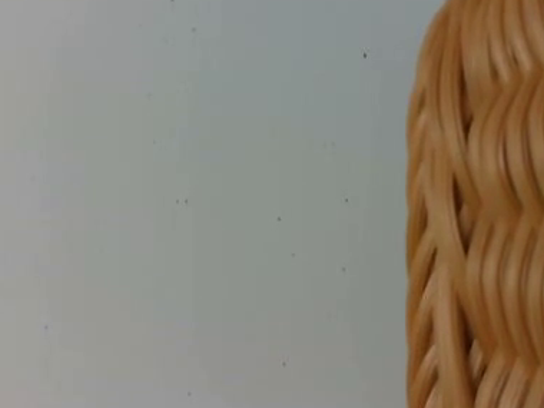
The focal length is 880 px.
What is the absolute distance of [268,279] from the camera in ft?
0.97

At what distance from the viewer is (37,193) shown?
26.6 centimetres

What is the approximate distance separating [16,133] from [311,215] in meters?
0.10

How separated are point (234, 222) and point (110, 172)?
44 mm

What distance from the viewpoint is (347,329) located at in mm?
308

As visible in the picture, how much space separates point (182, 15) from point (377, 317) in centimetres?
12.4

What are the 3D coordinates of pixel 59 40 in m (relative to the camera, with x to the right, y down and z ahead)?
(-0.066, -0.050, 0.273)

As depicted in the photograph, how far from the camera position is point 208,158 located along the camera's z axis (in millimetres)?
290

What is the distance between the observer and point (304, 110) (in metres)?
0.31

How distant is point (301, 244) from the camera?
0.993ft

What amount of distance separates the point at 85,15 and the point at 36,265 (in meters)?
0.08

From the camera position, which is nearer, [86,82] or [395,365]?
[86,82]

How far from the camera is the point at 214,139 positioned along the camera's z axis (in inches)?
11.44

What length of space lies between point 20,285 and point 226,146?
8.1 cm

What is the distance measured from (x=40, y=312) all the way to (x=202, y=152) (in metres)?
0.07

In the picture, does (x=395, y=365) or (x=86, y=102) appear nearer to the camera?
(x=86, y=102)

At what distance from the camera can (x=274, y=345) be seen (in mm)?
295

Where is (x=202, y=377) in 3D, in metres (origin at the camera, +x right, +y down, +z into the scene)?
(-0.023, 0.057, 0.284)

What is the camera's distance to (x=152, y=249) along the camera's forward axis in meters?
0.28

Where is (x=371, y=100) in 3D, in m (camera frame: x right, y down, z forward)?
(0.036, -0.037, 0.318)
